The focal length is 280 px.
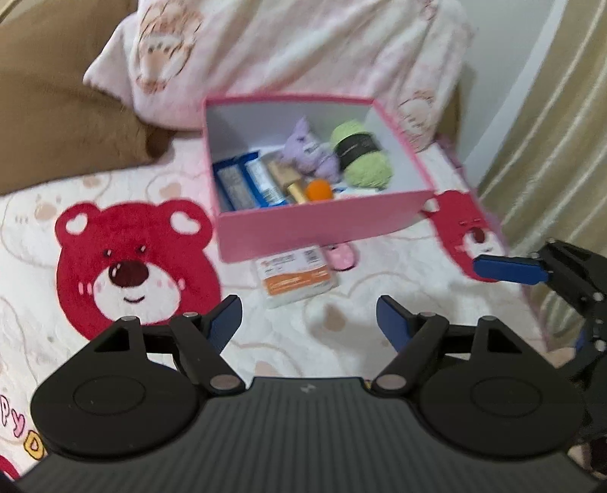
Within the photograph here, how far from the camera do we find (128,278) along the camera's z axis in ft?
0.959

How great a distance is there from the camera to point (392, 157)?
0.426 meters

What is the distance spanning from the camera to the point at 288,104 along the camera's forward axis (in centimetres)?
40.0

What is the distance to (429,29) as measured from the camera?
15.17 inches

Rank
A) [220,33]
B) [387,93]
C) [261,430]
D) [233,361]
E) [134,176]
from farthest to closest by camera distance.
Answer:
[387,93]
[134,176]
[220,33]
[233,361]
[261,430]

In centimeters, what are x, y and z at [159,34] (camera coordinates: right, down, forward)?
(-20.1, -27.3, 27.9)

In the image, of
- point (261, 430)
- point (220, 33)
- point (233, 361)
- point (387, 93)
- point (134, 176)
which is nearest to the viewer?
point (261, 430)

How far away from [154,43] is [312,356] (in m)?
0.457

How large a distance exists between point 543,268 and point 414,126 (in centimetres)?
43.6

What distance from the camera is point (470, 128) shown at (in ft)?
2.809

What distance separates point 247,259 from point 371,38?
407mm

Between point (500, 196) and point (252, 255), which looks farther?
point (500, 196)

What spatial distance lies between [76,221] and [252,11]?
391 mm

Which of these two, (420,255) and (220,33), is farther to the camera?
(420,255)

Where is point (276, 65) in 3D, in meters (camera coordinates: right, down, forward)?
(-0.044, -0.258, 0.381)

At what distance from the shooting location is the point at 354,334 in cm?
32.6

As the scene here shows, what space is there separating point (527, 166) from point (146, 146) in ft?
3.013

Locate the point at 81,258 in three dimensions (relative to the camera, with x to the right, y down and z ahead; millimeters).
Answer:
(-291, 34, 283)

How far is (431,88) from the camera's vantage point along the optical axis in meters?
0.465

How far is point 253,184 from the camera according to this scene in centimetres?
39.4

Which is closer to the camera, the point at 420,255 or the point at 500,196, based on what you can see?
the point at 420,255

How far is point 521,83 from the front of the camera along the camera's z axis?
66.9 cm

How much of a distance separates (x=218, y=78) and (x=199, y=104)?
0.047 meters
